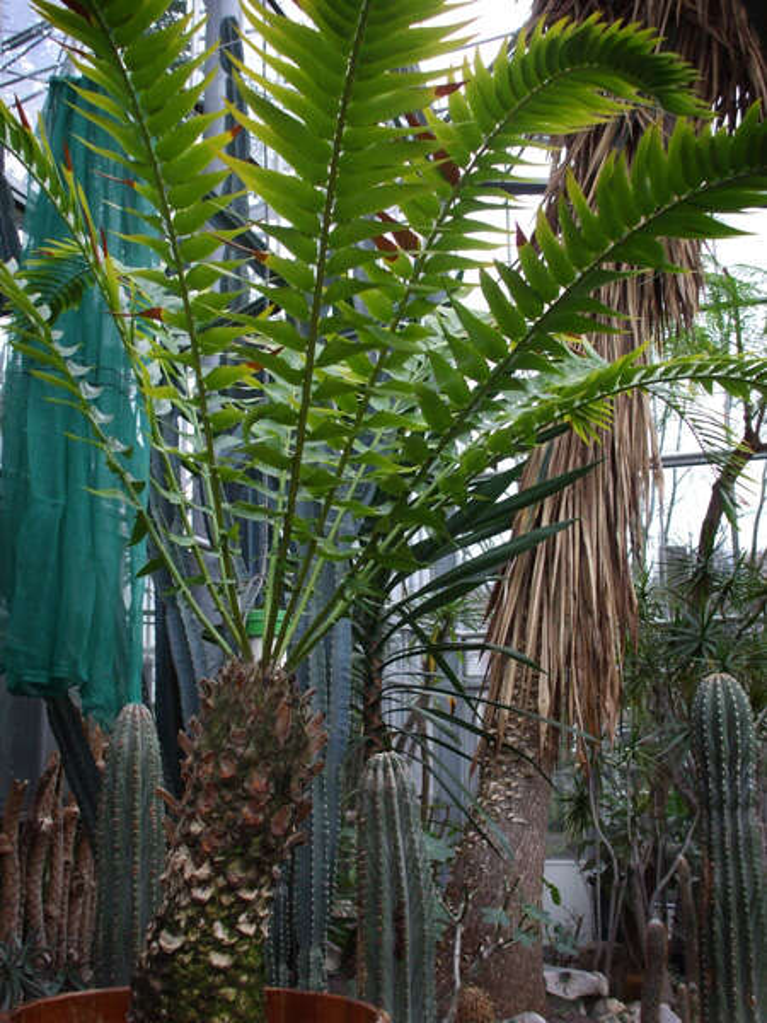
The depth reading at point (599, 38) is 1.83 m.
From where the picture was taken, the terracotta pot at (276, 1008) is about 2.10 m away.
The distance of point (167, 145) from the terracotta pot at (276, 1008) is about 1.24 m.
